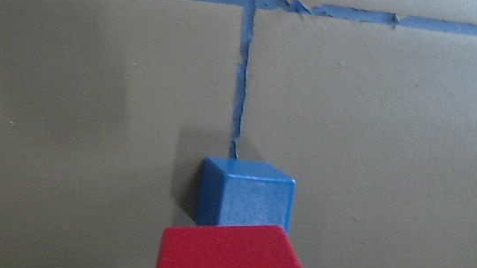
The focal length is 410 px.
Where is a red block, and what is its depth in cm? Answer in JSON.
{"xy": [204, 255], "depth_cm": 14.7}
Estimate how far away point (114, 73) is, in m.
0.29
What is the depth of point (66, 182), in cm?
28.2
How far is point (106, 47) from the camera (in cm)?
28.5
